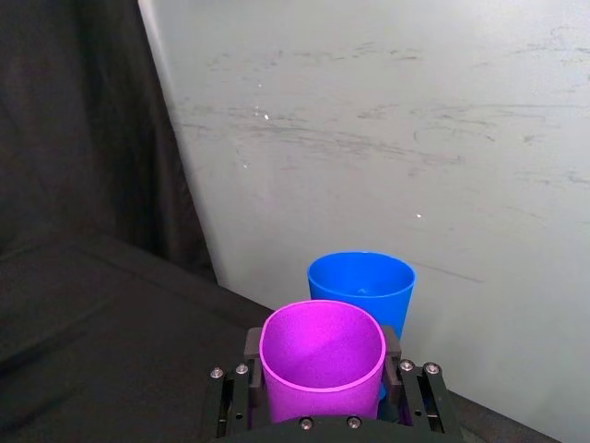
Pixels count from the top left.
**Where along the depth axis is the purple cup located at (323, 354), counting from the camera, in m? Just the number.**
0.169

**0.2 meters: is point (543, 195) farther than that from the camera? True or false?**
true

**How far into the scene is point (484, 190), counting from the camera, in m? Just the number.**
0.503

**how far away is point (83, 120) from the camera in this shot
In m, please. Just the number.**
0.729

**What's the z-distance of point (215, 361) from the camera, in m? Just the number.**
0.400

